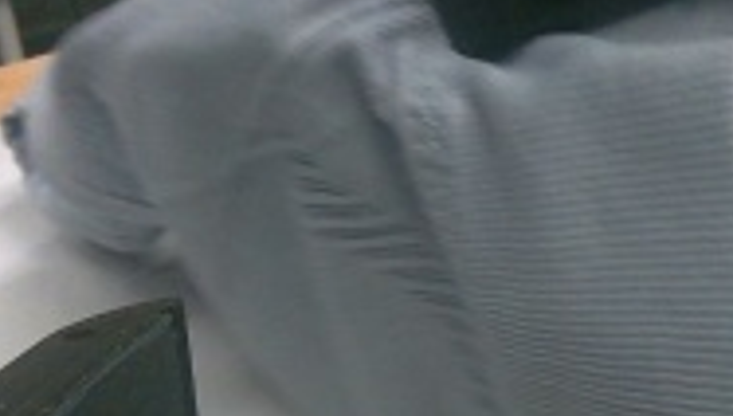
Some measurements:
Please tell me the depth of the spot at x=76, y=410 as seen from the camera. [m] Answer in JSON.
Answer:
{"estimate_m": 0.073}
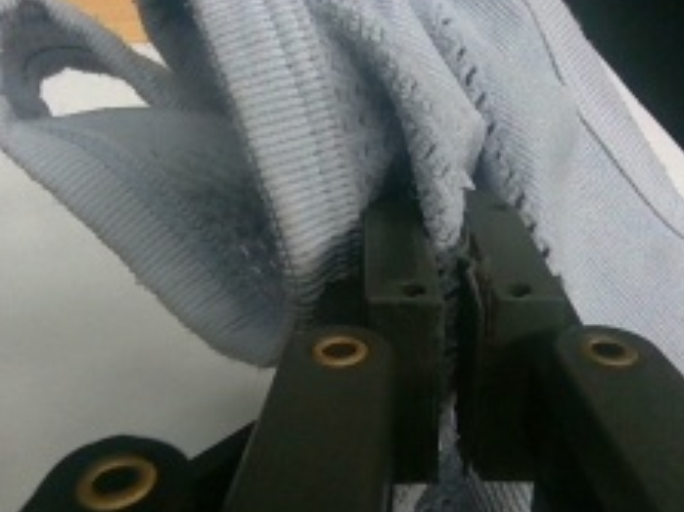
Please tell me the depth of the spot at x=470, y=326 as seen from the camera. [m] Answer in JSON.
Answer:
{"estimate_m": 0.086}
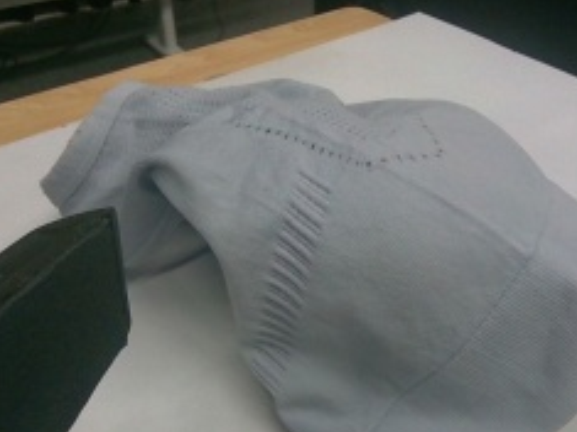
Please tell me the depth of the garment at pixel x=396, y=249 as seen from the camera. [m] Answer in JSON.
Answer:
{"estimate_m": 0.186}
